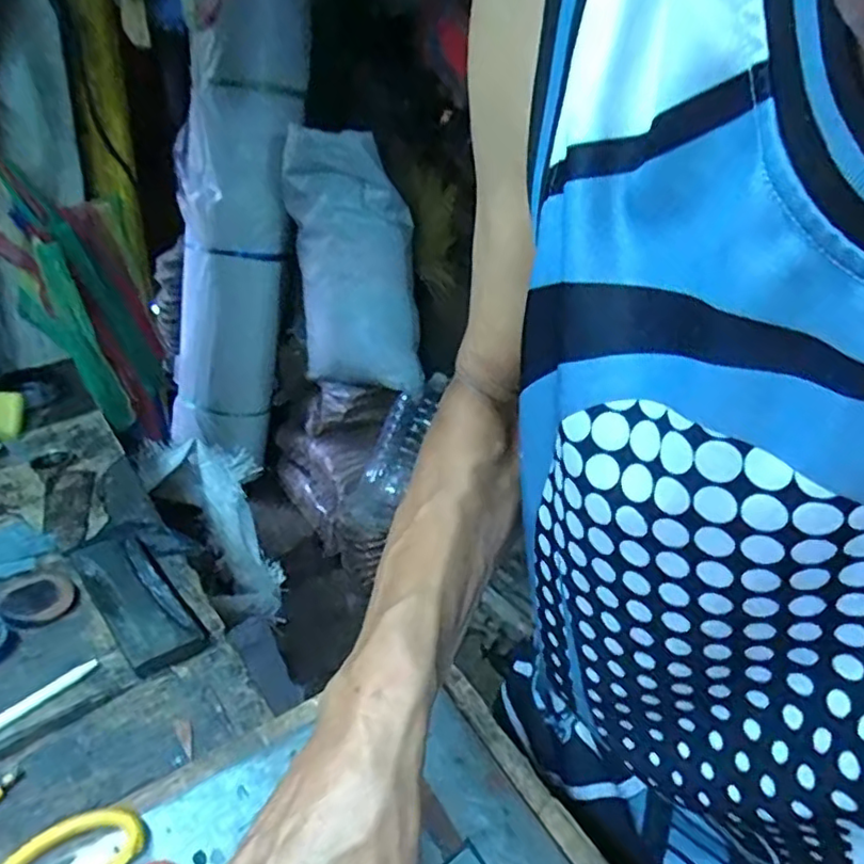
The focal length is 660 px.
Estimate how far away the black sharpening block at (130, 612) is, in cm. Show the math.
Edges: (103, 538), (177, 664)
Actual size ≈ 11.7 cm
Size in pixels = √((177 − 103)² + (664 − 538)²) = 146 px
Distance from the camera = focal length × actual size / size in pixels = 660 × 11.7 / 146 = 52.9 cm
